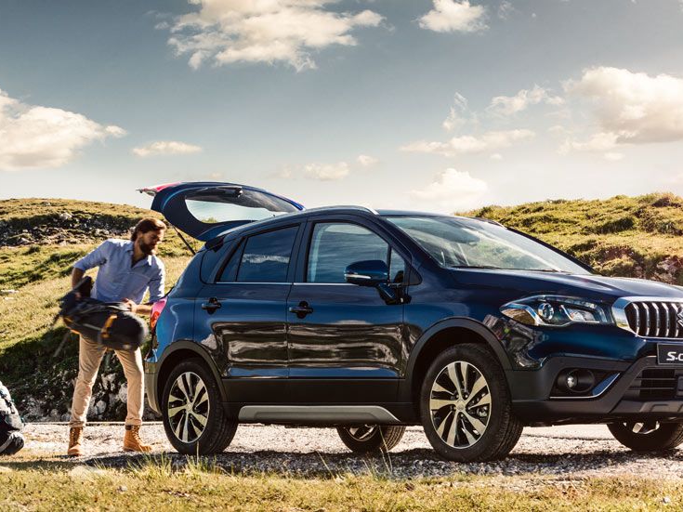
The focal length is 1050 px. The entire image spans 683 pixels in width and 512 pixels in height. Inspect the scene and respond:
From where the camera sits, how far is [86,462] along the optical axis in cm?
951

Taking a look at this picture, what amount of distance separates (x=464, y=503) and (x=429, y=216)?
11.2 feet

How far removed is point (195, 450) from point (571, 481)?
3.79 metres

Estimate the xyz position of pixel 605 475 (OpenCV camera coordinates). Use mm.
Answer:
(1886, 1567, 7498)

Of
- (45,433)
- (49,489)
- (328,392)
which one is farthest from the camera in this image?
(45,433)

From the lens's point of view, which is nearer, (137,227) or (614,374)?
(614,374)

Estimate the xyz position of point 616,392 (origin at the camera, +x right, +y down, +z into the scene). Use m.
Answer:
(1.95, 0.97, 7.43)

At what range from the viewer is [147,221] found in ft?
32.4

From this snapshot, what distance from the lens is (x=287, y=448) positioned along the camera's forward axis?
36.4 ft

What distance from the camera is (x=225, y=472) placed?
7.94 m

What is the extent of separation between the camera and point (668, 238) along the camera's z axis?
31.7 metres

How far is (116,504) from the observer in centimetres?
648

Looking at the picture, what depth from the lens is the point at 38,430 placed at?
49.2 ft

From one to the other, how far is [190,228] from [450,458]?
482 centimetres

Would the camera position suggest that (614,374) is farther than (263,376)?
No

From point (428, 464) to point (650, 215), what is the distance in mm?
30431

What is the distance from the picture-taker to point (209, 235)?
10.7 meters

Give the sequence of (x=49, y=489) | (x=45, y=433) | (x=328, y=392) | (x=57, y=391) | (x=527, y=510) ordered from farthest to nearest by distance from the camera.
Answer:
(x=57, y=391) → (x=45, y=433) → (x=328, y=392) → (x=49, y=489) → (x=527, y=510)

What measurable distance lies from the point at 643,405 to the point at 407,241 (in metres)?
2.19

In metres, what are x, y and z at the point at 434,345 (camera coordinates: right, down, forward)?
(0.71, 0.69, 8.05)

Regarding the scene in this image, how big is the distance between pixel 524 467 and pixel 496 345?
100cm

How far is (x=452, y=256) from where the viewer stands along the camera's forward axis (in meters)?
8.35

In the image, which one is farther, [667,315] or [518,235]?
[518,235]
